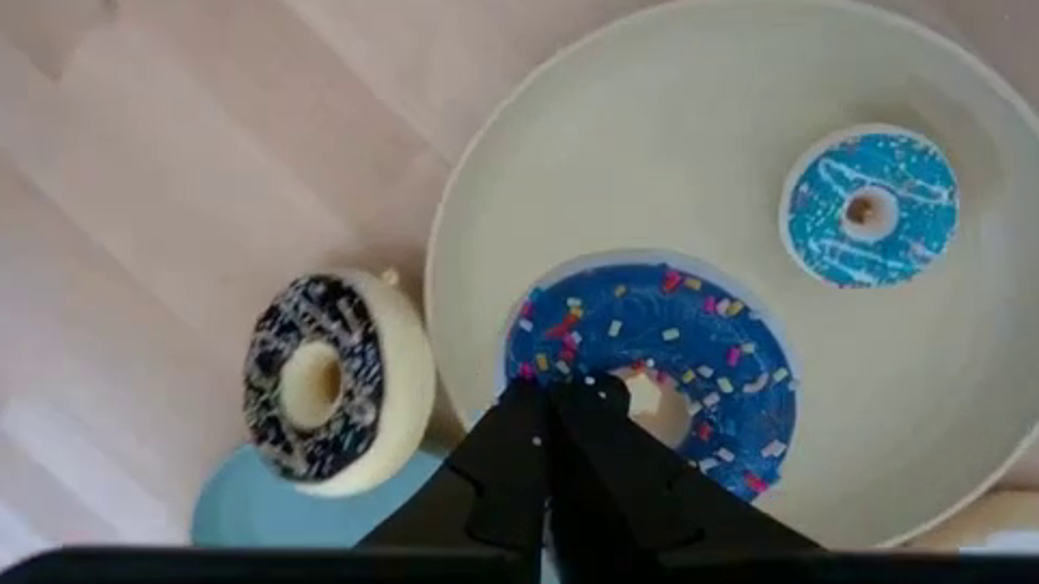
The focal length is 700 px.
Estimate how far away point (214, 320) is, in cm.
30.4
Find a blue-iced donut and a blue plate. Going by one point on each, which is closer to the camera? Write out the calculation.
Blue-iced donut: pixel (871, 195), depth ≈ 20.3 cm
Blue plate: pixel (253, 513), depth ≈ 33.3 cm
Compare the depths: 20.3 < 33.3
Closer: blue-iced donut
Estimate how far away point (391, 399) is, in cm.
23.3
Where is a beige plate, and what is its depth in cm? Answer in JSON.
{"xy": [632, 154], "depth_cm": 22.8}
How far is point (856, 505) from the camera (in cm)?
24.1
